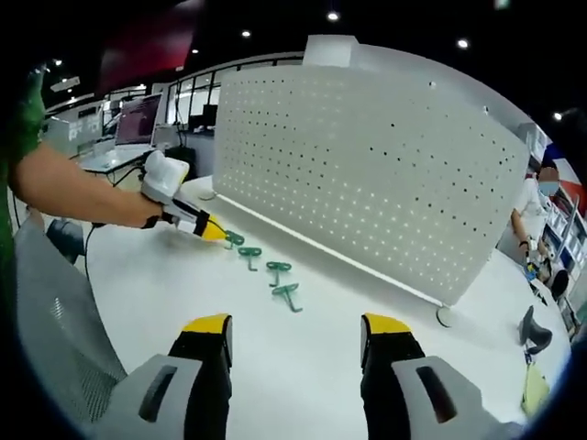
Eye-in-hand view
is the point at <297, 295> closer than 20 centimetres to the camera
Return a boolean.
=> false
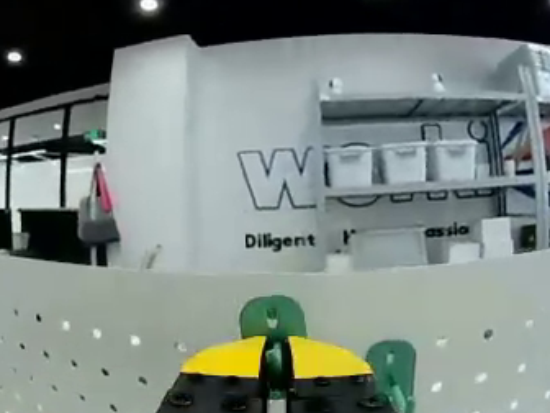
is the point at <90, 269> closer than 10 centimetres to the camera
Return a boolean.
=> false
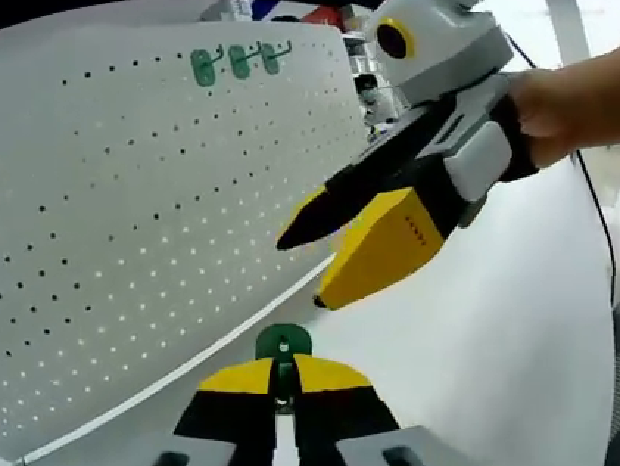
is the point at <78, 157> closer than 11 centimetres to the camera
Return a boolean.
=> false
